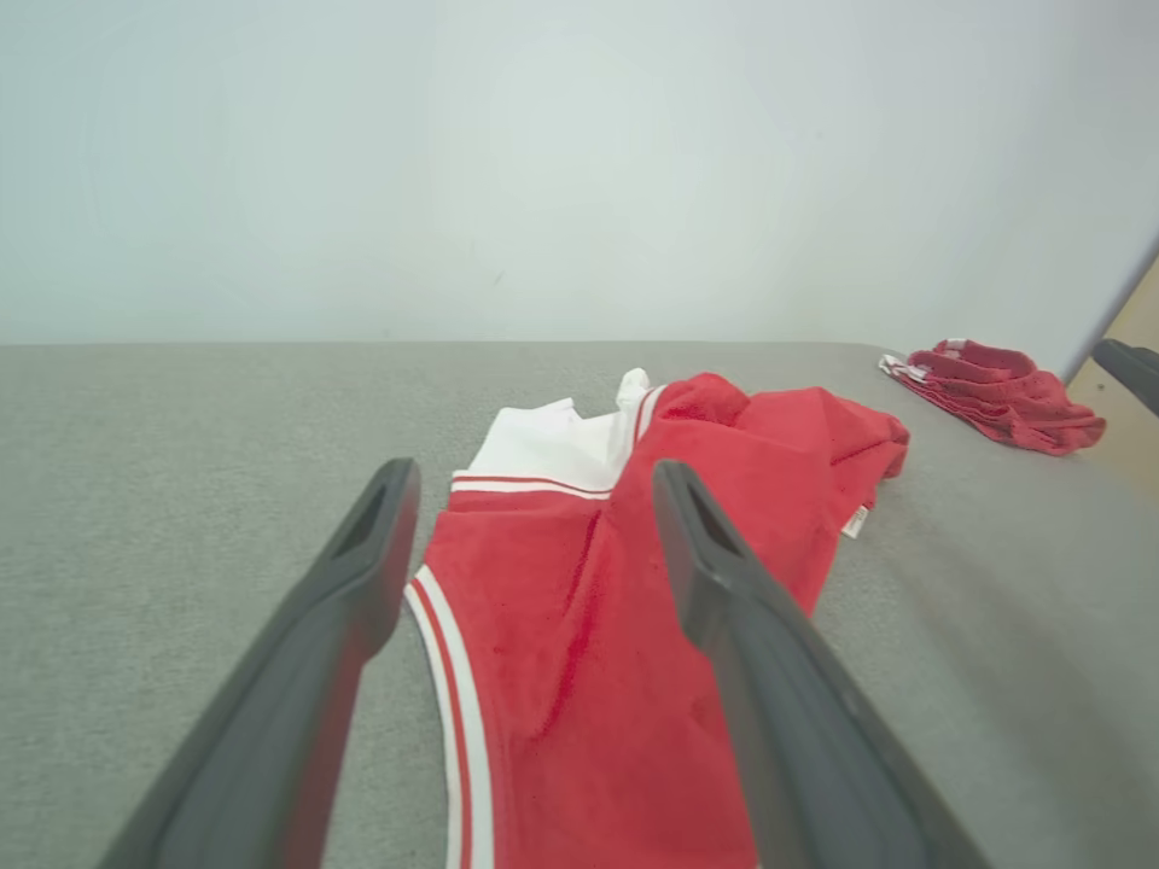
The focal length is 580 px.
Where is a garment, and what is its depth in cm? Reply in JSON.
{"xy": [982, 381], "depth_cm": 52.1}
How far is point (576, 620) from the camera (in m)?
0.240
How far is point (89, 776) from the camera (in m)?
0.182
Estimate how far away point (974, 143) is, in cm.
77.3
